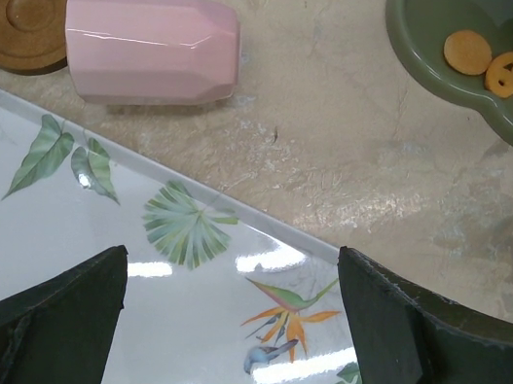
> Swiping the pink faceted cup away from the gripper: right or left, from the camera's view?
left
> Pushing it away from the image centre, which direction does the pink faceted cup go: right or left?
left
